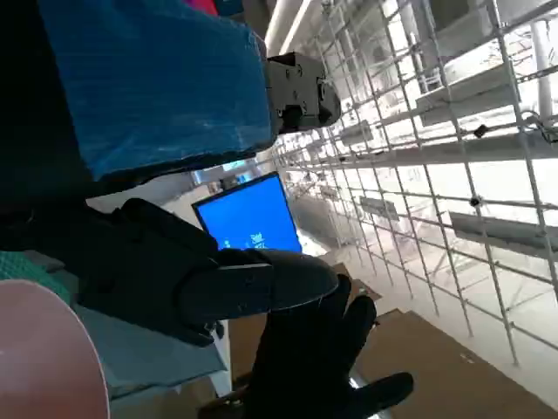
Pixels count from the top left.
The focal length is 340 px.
Along the viewing direction, how far away is the surface at column 58, row 386, in m?
Answer: 0.30 m
Now determine: the surface at column 404, row 34 or the surface at column 523, row 67, which is farther from the camera?
Answer: the surface at column 404, row 34
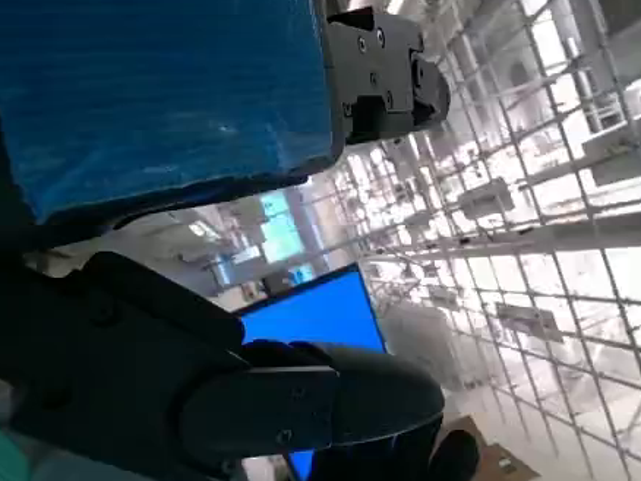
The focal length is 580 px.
Along the viewing direction, how far away is the surface at column 69, row 464, in m?
Answer: 1.04 m
Now determine: the surface at column 559, row 103 or the surface at column 350, row 293, which is farther from the camera?
Answer: the surface at column 559, row 103
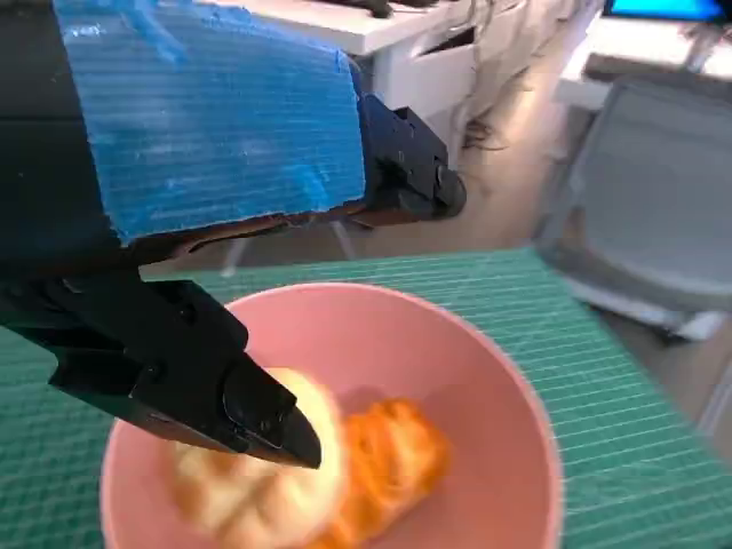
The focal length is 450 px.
Along the viewing direction, how far away is the surface at column 536, row 404, in m?
Answer: 0.22 m
Now determine: the surface at column 223, row 291 or the surface at column 702, row 336, which is farther from the camera?
Answer: the surface at column 702, row 336
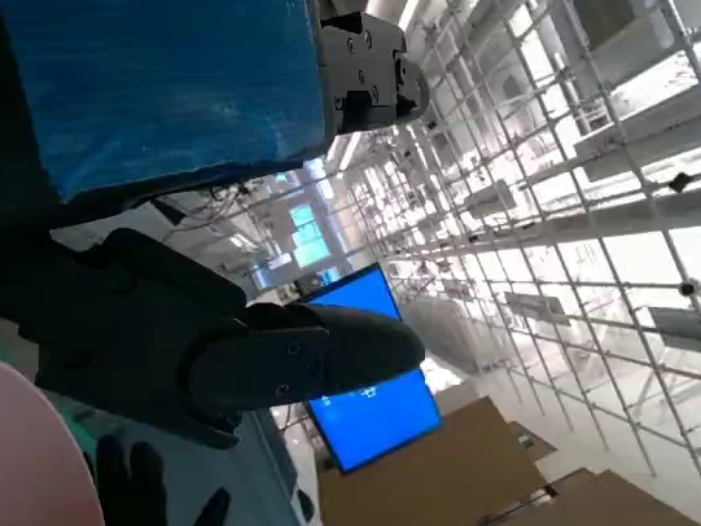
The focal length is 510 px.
Along the viewing direction, how far away is the surface at column 616, row 443, in m?
Answer: 4.26 m
Now determine: the surface at column 0, row 521 or the surface at column 627, row 137, which is farther from the camera?
Answer: the surface at column 627, row 137
